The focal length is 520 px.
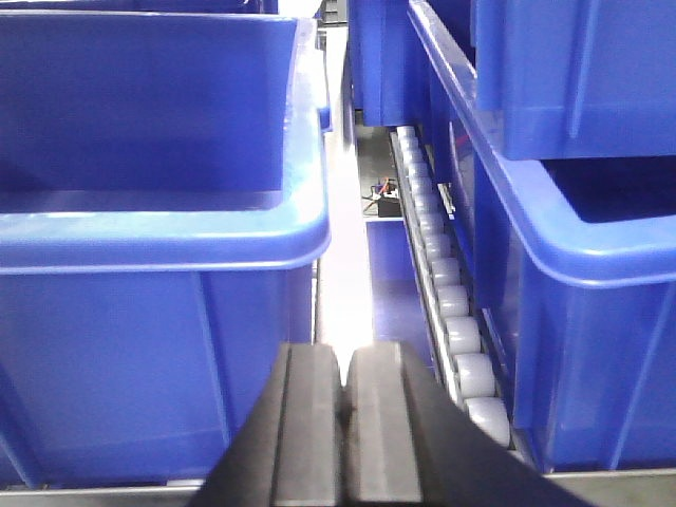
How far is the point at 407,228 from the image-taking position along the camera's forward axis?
0.56 metres

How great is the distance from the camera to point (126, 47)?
0.46 meters

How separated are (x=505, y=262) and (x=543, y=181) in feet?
0.28

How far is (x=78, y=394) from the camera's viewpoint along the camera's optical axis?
0.24 meters

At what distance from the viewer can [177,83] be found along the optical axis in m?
0.47

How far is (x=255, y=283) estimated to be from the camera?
0.652 ft

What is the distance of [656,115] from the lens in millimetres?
230

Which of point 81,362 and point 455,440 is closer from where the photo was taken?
point 455,440

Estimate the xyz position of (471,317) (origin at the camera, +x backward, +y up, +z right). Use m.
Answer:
(-0.389, -0.062, 0.101)

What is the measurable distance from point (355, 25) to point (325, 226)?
0.50m

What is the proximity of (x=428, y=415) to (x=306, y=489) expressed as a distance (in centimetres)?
2.5

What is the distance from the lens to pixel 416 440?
3.23 inches

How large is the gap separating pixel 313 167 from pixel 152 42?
314mm

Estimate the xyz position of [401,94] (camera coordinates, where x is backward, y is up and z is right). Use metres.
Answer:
(-0.657, 0.177, 0.082)

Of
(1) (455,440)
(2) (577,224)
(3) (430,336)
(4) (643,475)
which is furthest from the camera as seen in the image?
(3) (430,336)

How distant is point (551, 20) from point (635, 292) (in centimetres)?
11.2

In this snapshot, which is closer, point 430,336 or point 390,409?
point 390,409

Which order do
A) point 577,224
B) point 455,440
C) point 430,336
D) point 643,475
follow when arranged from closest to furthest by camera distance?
point 455,440
point 577,224
point 643,475
point 430,336

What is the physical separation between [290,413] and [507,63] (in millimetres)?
187

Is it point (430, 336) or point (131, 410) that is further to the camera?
point (430, 336)

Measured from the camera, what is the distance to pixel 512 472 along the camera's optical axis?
7.2cm

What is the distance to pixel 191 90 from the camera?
0.48m

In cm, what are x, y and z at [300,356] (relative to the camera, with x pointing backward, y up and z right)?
(-10.6, -2.5, -0.7)
